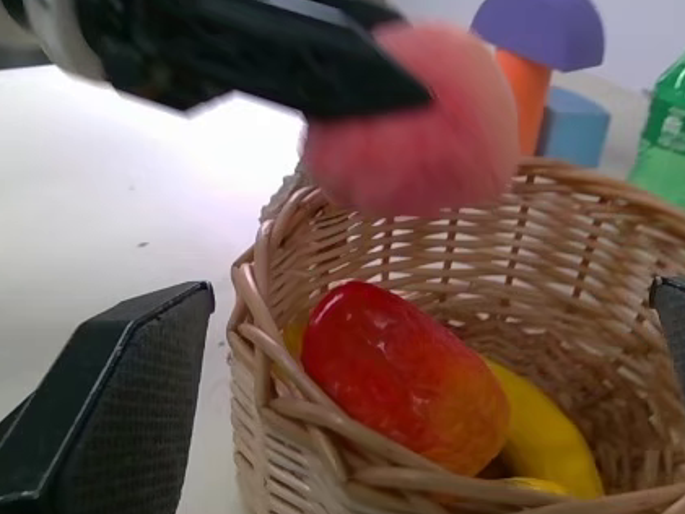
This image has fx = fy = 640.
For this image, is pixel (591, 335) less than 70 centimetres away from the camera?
Yep.
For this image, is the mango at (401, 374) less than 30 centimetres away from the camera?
Yep.
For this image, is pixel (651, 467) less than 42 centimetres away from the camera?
Yep.
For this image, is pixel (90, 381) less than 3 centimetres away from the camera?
Nope.
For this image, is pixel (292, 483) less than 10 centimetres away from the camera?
Nope.
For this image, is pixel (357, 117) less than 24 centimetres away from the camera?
Yep.
